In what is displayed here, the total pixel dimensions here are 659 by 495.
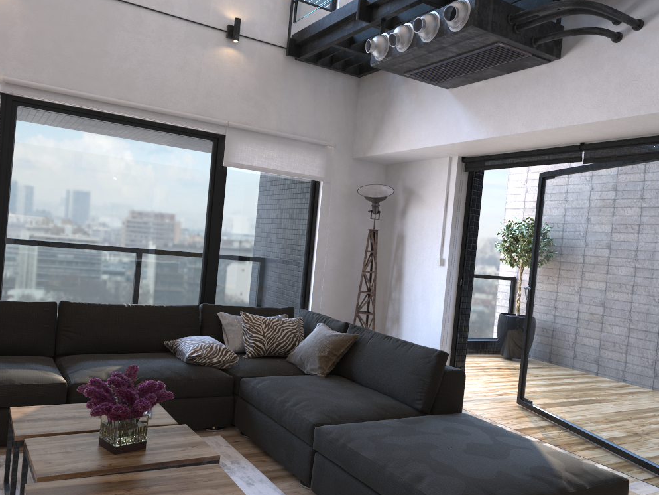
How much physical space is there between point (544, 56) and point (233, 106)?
246 centimetres

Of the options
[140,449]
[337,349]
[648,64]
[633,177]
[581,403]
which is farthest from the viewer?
[581,403]

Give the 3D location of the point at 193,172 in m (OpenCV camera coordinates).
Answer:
(-1.11, -0.61, 4.81)

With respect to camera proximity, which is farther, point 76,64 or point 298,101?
point 298,101

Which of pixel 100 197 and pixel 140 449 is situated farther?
pixel 100 197

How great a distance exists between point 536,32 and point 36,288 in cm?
376

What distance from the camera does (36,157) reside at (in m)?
4.22

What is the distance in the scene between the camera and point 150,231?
15.3 ft

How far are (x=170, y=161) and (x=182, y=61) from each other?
79 centimetres

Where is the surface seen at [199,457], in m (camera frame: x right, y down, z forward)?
(-0.50, 0.81, 2.25)

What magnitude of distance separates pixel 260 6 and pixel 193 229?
1.95 metres

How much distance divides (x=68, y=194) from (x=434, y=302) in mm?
2994

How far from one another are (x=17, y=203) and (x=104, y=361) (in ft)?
4.64

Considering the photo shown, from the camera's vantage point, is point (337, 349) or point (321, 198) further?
point (321, 198)

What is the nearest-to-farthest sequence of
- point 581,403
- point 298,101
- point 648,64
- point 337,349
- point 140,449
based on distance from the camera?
point 140,449
point 648,64
point 337,349
point 581,403
point 298,101

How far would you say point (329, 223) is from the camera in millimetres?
5398

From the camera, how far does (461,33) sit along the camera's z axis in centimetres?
332

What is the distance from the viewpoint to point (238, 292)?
5.06 m

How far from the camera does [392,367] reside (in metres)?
3.48

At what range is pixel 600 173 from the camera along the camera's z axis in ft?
14.6

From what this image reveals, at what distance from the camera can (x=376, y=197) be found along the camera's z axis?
513 cm

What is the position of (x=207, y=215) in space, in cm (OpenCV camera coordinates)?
(-101, -26, 488)

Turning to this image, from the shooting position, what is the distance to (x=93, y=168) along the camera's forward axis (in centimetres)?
442
